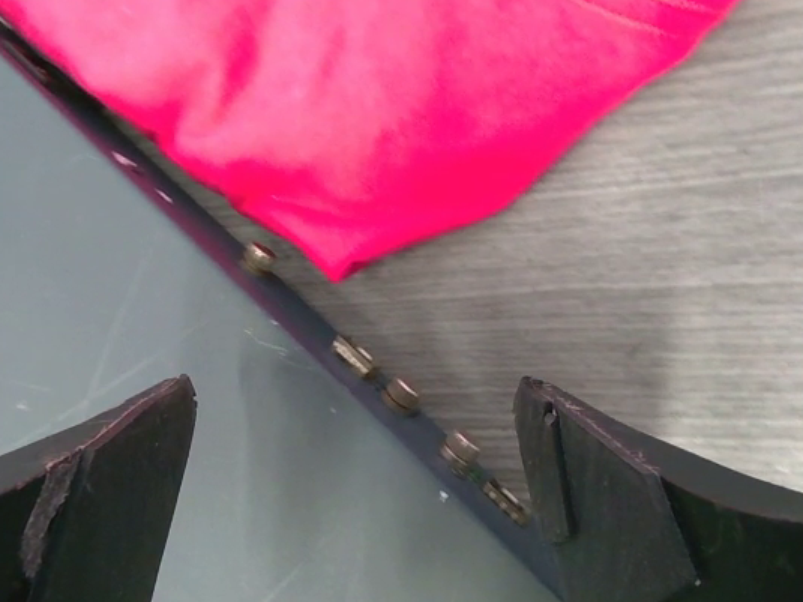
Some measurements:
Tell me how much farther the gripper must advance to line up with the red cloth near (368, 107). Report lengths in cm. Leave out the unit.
9.4
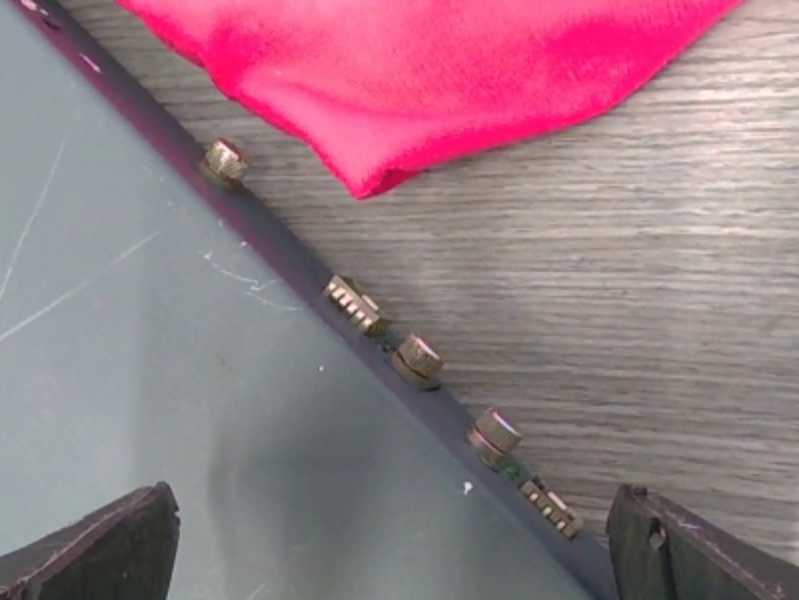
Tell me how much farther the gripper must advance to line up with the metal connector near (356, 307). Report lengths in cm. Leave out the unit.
5.0
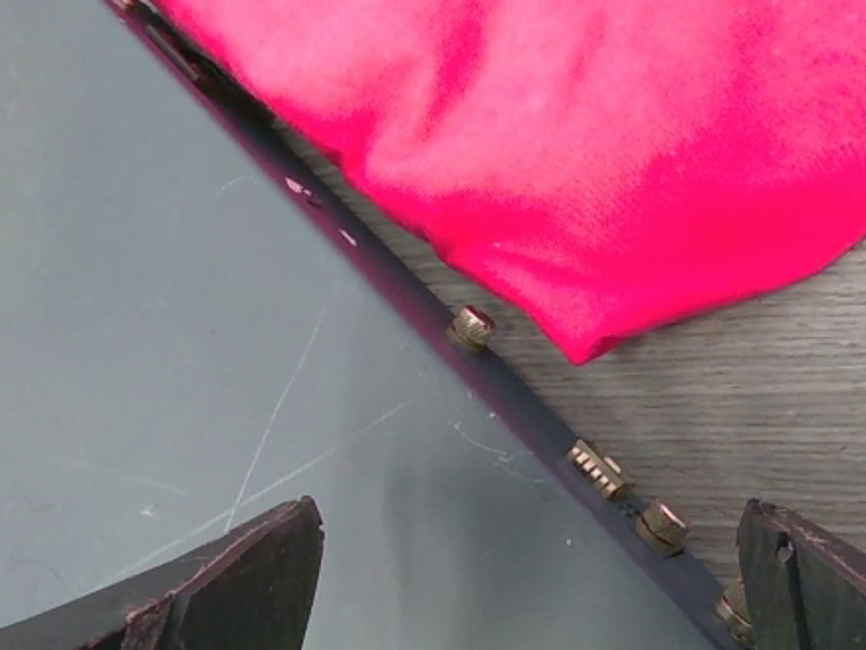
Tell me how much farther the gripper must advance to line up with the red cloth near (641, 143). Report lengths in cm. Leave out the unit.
8.4
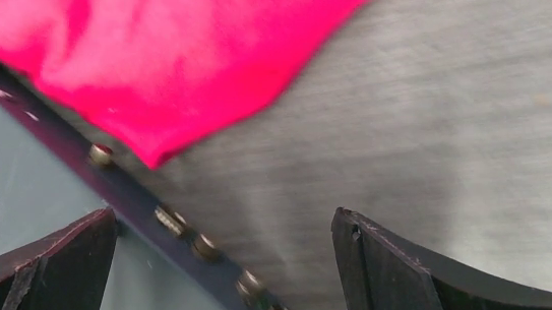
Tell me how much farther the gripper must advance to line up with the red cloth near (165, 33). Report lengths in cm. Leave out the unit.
8.0
